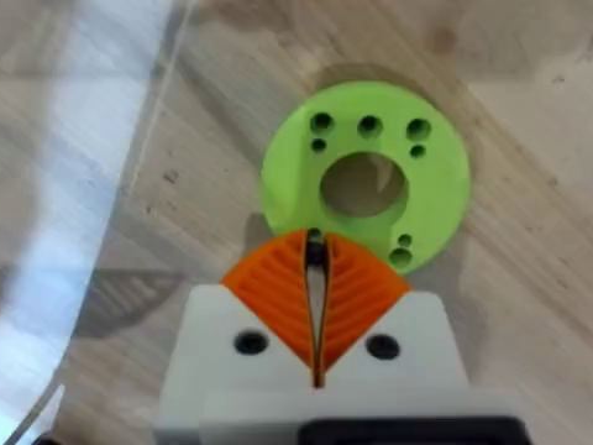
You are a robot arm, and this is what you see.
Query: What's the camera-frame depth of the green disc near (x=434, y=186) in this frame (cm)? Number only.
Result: 19.2
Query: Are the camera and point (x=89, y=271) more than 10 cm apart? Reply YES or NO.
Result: YES
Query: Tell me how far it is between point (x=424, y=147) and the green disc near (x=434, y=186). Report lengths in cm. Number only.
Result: 1.7
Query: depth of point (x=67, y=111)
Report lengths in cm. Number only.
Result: 20.7
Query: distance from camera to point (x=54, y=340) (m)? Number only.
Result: 0.263
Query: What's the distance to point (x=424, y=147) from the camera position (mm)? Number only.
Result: 188
